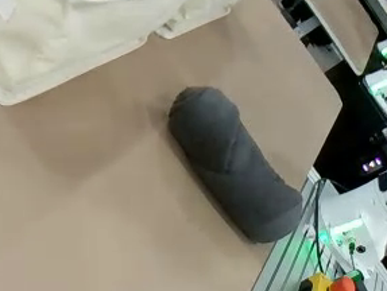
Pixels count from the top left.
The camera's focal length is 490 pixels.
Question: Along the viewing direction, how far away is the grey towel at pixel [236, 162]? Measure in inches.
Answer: Looks like 22.0in.

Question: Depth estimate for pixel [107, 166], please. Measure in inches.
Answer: 19.3in, roughly.

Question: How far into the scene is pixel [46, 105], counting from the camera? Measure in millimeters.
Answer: 472mm or so.

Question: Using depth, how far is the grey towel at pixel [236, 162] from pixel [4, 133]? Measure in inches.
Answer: About 10.3in, straight-line.

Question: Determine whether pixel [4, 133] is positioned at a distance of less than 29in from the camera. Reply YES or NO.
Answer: YES

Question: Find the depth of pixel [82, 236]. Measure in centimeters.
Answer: About 42.3cm.

